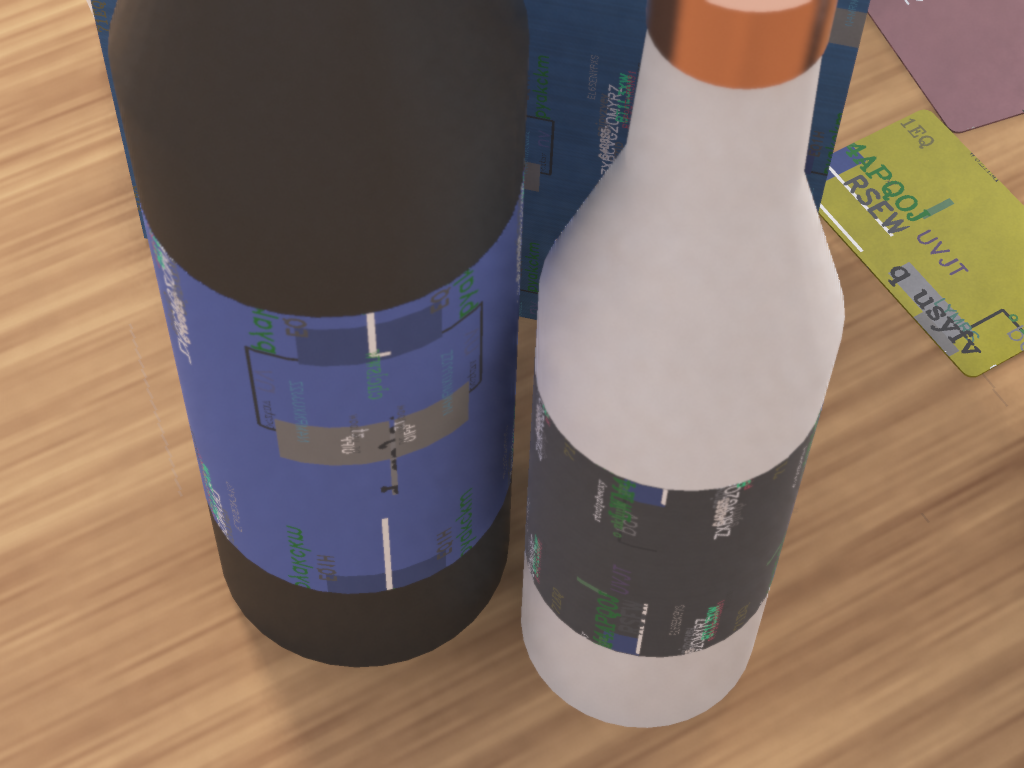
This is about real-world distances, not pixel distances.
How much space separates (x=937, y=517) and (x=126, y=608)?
0.214 meters

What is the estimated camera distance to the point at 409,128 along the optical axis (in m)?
0.320

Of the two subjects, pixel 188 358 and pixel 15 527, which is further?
pixel 15 527

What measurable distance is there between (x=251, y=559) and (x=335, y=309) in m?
0.115

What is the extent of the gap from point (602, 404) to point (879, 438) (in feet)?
0.590

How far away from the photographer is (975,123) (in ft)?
1.907

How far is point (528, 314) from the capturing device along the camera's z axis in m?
0.535

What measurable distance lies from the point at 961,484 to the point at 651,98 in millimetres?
231

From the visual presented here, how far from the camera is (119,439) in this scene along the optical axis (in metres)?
0.513

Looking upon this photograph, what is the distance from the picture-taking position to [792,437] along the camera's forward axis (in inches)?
14.64

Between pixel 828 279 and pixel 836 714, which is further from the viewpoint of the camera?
pixel 836 714

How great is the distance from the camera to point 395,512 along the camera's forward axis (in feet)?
1.363

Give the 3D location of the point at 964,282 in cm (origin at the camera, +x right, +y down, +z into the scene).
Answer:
(13.1, -2.9, 54.7)

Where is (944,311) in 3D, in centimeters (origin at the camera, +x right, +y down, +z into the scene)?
(12.3, -2.1, 54.1)

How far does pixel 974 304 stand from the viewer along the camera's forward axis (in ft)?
1.781

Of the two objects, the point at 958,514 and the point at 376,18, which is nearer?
the point at 376,18

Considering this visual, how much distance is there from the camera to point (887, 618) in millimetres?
487

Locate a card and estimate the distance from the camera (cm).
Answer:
(935, 236), 55.6 cm
